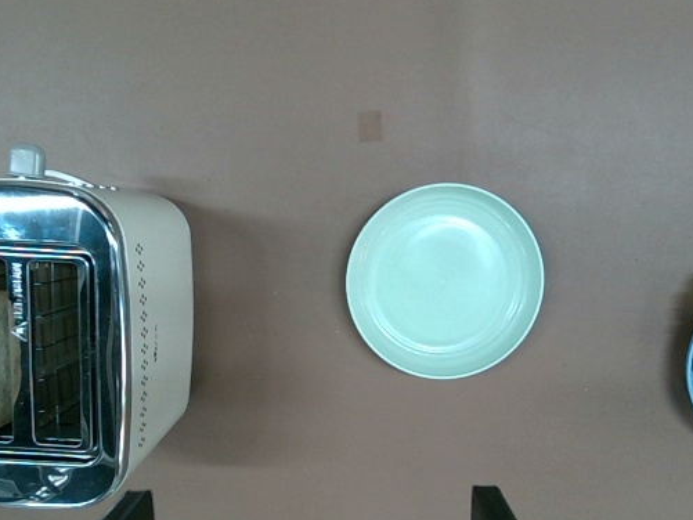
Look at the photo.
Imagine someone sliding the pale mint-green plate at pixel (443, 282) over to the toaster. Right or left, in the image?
left
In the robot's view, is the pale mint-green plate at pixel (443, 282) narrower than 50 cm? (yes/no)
Yes
